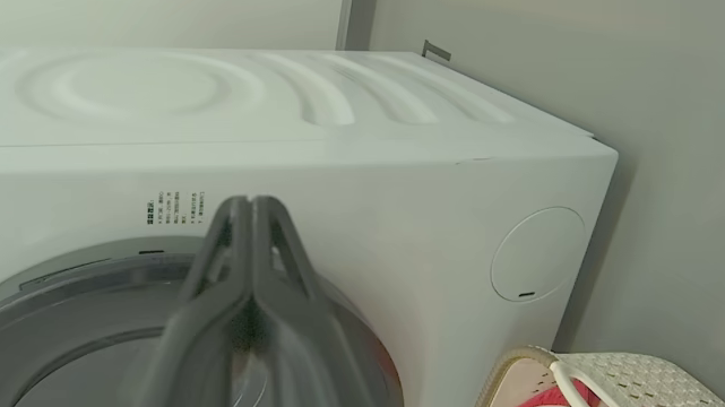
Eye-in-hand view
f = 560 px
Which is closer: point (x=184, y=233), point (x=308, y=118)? point (x=184, y=233)
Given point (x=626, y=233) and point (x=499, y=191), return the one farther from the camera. point (x=626, y=233)
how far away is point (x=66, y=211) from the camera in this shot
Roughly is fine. ~0.37 meters
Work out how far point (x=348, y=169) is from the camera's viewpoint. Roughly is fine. ~0.44 meters
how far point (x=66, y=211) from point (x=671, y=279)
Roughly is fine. ~0.52 meters
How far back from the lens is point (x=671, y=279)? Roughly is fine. ~0.56 meters
